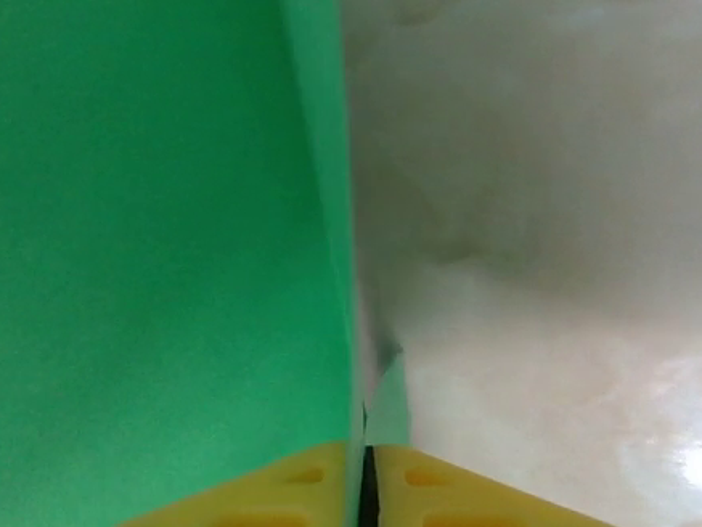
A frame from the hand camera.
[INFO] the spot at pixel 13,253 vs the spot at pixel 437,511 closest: The spot at pixel 437,511
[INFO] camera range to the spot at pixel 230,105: 13.3 cm
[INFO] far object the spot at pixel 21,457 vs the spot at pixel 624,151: The spot at pixel 21,457
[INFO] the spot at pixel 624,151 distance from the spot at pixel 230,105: 7.8 cm
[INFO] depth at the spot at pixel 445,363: 13.2 cm
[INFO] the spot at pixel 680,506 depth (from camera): 11.5 cm
